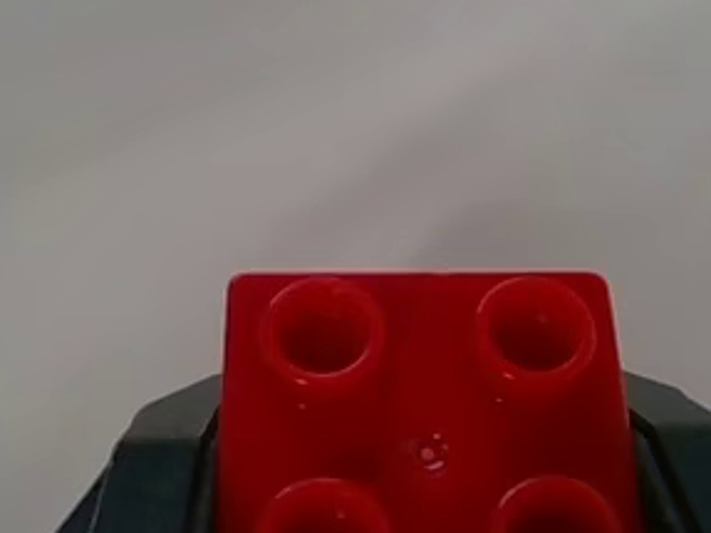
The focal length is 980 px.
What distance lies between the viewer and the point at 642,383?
86mm

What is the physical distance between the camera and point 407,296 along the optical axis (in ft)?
0.255

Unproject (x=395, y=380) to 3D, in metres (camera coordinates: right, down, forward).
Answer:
(0.003, 0.009, 0.076)

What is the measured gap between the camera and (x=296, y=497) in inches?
2.70

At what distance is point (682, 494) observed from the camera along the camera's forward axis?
0.228ft

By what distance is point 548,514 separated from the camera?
6.9 cm

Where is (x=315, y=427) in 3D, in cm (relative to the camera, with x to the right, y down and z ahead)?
(-0.3, 1.2, 7.4)

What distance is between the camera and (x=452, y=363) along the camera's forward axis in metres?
0.076

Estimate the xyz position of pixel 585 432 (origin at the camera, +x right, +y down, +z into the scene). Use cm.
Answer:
(1.8, 1.3, 7.4)

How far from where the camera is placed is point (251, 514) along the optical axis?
7.2 cm

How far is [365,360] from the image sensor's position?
0.075 meters

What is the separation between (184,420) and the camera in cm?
7.9
